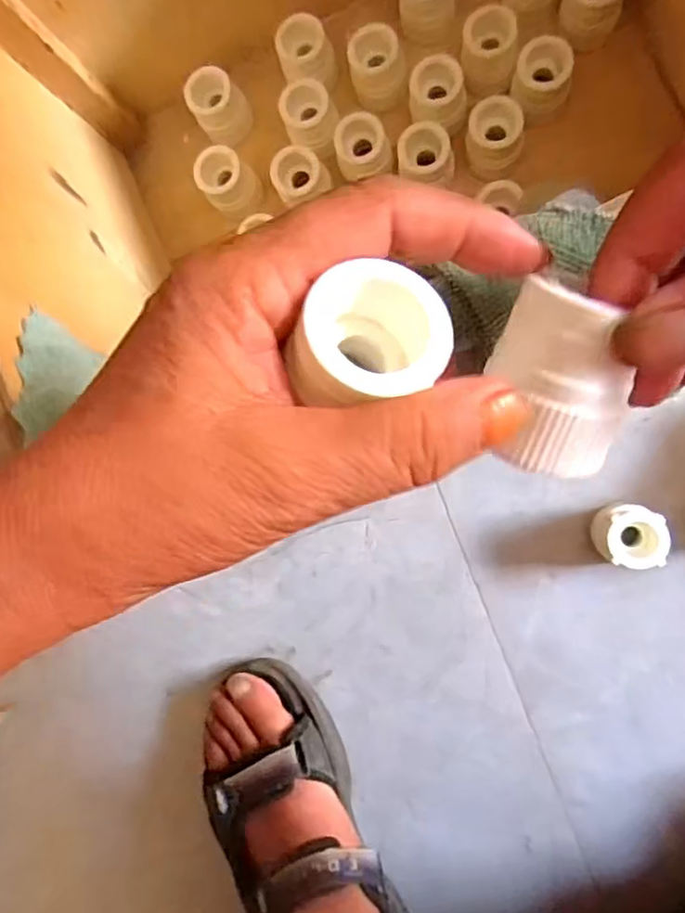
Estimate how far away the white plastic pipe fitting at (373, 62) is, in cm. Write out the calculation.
Opposite edges: (367, 24), (387, 110)
Physical size ≈ 6.0 cm
Apparent size = √((387 − 367)² + (110 − 24)²) = 88 px
Focal length ≈ 670 px
Distance from the camera = focal length × physical size ÷ apparent size = 670 × 6.0 ÷ 88 = 45.7 cm
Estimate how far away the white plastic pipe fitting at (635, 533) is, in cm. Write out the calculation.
Opposite edges: (590, 537), (670, 537)
Physical size ≈ 5.2 cm
Apparent size = 670 − 590 = 80 px
Distance from the camera = focal length × physical size ÷ apparent size = 670 × 5.2 ÷ 80 = 43.5 cm
